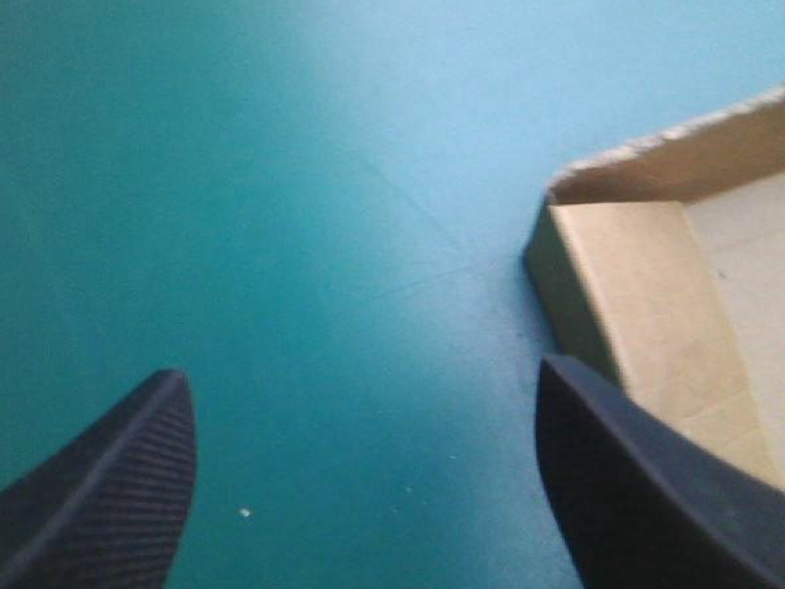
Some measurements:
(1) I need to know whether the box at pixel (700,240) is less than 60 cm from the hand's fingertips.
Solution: yes
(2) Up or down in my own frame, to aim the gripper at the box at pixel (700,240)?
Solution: down
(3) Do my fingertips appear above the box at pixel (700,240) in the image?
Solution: no
